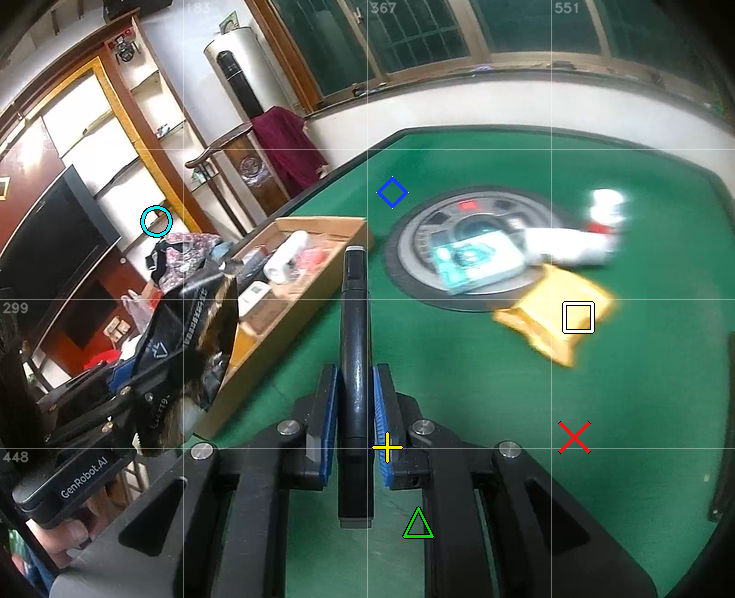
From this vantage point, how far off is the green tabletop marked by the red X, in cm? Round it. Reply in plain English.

That's 12 centimeters.

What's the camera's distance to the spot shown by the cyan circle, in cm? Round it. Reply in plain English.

154 centimeters, roughly.

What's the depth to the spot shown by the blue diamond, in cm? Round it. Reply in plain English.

Roughly 43 centimeters from the viewpoint.

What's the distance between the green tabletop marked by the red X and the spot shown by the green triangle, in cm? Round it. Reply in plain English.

Around 11 centimeters.

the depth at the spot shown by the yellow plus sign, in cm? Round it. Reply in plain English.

Looks like 7 centimeters.

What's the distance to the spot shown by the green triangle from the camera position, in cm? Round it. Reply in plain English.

The depth is 13 centimeters.

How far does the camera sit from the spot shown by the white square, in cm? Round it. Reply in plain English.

Estimated at 15 centimeters.

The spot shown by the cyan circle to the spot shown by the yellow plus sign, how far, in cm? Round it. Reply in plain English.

Somewhere around 208 centimeters.

